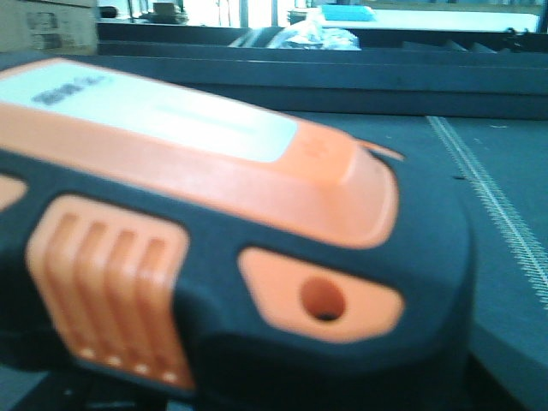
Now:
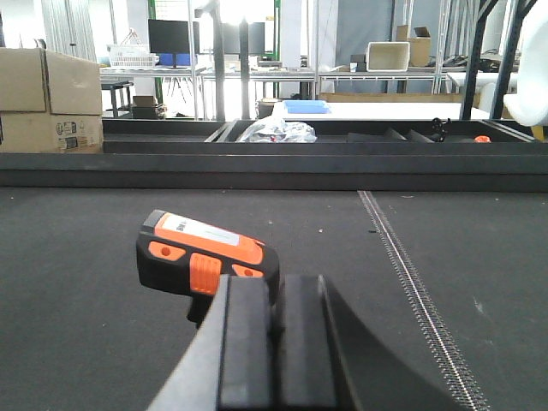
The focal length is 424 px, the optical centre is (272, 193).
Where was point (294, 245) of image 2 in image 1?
hidden
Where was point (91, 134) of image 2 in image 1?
[80, 33]
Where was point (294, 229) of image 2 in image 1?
hidden
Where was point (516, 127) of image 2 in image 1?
out of view
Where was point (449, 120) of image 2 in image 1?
[526, 31]
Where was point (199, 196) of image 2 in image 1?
hidden
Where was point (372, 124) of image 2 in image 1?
[427, 35]
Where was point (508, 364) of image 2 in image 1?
out of view
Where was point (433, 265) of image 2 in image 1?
out of view
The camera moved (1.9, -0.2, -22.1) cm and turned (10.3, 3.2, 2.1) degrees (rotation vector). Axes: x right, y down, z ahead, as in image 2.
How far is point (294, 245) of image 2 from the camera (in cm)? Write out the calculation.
In image 1: hidden, so can't triangulate
Depth by eye ≈ 68.8 cm
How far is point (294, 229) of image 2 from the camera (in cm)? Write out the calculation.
In image 1: hidden, so can't triangulate
Depth by eye ≈ 74.4 cm
